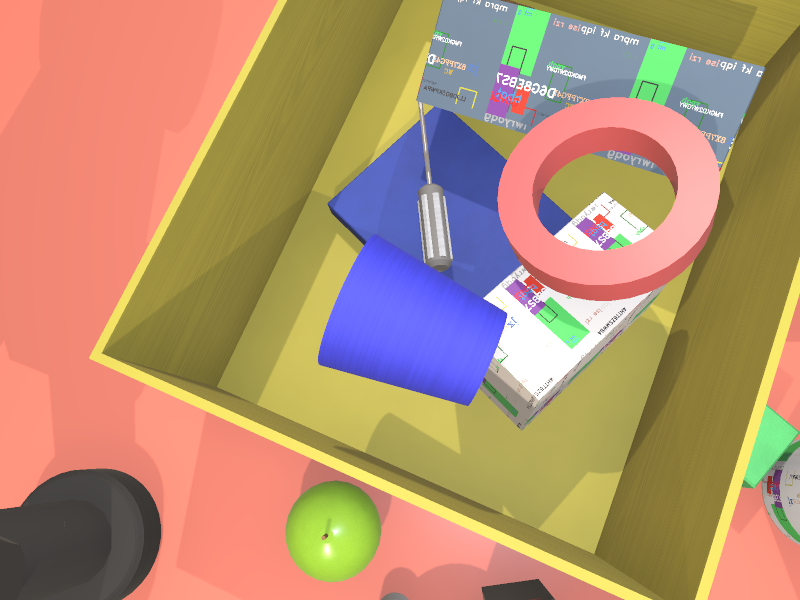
(1) Camera distance of the box at (574, 66) (millimeters)? Answer in JSON.
Solution: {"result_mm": 391}
(2) Where along the depth axis is the spot at (405, 113), counting from the camera (millimeters)? Answer in JSON.
Solution: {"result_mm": 514}
(3) does the cup at (410, 326) sit further than 200 millimetres away from the lens
Answer in JSON.
Solution: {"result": true}
